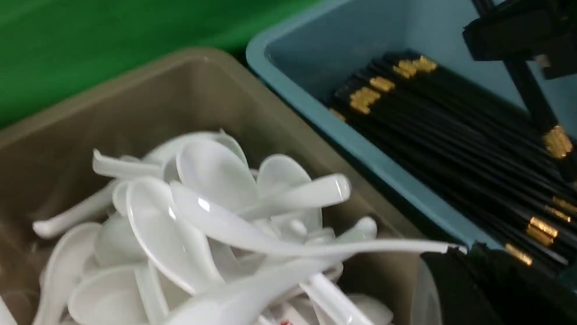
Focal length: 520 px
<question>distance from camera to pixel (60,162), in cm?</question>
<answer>about 39.7 cm</answer>
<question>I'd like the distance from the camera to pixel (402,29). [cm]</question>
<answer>about 55.7 cm</answer>
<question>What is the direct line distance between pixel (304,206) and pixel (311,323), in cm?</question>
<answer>about 6.6 cm</answer>
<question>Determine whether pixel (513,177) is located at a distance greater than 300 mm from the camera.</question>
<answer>yes</answer>
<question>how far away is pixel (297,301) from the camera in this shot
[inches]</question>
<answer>about 11.7 in</answer>
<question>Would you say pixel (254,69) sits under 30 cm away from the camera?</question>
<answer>no</answer>
